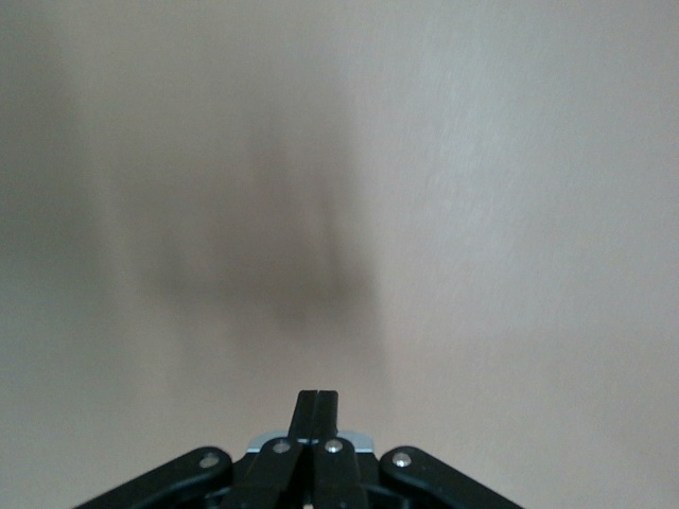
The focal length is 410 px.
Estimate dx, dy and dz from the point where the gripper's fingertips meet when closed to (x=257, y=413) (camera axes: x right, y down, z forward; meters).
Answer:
(-0.037, 0.024, 0.064)

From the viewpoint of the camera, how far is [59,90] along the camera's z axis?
199 mm

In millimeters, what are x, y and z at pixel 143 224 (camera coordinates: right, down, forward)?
(-102, -18, 210)

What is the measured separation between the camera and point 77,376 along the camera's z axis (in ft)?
0.751

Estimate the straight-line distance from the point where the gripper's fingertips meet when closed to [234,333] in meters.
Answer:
0.076

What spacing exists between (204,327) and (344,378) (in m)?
0.080

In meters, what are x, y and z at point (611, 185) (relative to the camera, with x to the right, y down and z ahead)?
(0.128, -0.035, 0.194)

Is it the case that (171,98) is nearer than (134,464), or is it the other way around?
(171,98)

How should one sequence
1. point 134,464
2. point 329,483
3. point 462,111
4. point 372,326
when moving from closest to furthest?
point 329,483 → point 462,111 → point 372,326 → point 134,464

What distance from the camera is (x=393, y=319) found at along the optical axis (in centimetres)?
21.4

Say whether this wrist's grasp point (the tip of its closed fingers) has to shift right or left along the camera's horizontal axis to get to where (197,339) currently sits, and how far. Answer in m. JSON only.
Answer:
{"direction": "left", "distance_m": 0.068}

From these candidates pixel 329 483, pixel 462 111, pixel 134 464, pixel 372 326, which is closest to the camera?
pixel 329 483

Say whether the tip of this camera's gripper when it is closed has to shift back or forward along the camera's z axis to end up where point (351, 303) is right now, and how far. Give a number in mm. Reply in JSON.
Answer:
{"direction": "forward", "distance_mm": 49}

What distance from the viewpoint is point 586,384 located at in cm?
21.5

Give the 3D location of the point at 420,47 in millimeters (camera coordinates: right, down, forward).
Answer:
(35, -97, 186)

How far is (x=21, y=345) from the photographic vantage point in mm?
227

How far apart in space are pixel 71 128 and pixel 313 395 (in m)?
0.176

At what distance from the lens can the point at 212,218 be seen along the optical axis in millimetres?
208

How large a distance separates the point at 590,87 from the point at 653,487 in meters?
0.216

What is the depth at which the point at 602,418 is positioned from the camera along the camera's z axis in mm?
219

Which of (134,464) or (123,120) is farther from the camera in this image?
(134,464)

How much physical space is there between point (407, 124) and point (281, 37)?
71 millimetres

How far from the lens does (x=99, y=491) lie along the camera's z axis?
0.244m

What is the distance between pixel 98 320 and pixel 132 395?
0.151 ft

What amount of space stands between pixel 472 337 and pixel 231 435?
144 mm

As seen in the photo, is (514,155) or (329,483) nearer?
(329,483)

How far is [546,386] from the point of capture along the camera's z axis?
21.7 cm
